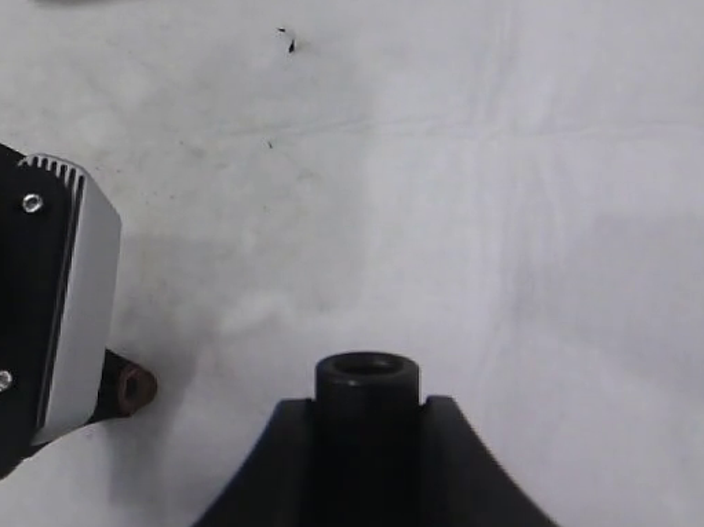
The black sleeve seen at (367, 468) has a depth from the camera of ten centimetres.
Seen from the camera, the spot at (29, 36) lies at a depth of thirty-five centimetres.
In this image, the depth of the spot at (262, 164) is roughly thirty-one centimetres.
